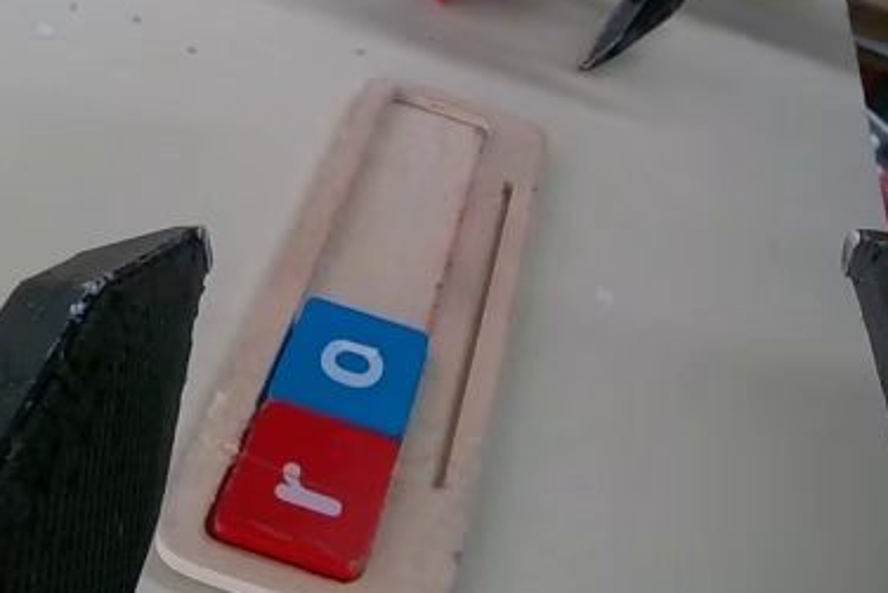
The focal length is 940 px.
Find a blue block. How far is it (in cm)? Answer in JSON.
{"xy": [353, 367], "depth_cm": 20.8}
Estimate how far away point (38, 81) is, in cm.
25.5
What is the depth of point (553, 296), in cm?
25.1
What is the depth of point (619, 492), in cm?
21.3
